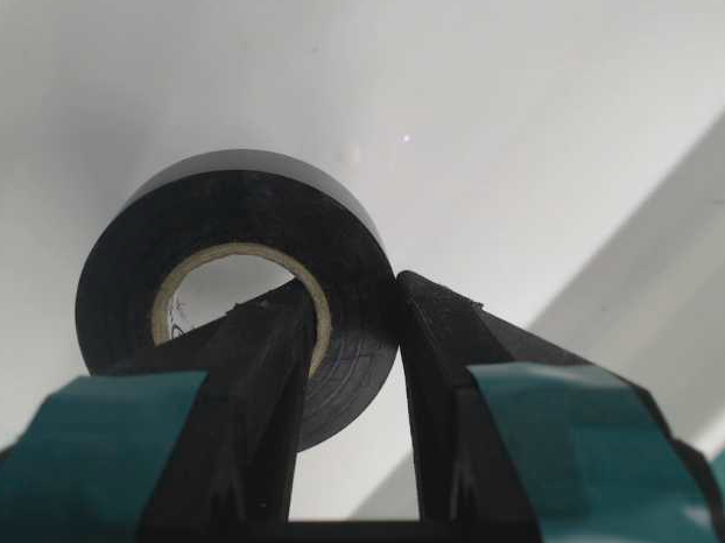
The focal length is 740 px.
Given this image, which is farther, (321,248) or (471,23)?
(471,23)

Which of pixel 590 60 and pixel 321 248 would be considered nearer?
pixel 321 248

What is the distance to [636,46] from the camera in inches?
7.49

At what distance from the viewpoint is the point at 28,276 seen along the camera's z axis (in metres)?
0.191

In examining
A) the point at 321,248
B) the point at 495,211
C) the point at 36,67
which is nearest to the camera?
the point at 321,248

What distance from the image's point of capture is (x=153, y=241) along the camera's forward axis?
0.415ft

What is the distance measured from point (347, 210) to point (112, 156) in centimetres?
8.4

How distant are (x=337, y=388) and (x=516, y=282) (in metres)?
0.082

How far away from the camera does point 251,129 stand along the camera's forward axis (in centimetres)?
18.5

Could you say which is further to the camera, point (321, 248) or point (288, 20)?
point (288, 20)

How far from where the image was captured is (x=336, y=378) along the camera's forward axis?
0.142 m

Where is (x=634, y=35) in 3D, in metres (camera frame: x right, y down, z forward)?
(0.069, -0.060, 0.189)

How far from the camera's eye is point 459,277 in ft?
0.672

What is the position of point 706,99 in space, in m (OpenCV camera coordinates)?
(0.091, -0.046, 0.197)

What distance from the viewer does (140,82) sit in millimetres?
179

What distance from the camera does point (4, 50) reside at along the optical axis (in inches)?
6.81

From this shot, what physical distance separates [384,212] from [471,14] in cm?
5.4

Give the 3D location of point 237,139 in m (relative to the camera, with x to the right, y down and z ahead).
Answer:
(-0.031, -0.033, 0.186)

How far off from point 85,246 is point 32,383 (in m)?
0.097

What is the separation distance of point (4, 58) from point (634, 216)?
16.7cm

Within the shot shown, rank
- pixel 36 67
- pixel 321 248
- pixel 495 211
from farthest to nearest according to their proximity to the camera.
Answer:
pixel 495 211, pixel 36 67, pixel 321 248

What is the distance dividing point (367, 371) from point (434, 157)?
72 mm

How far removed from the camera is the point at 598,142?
0.197m
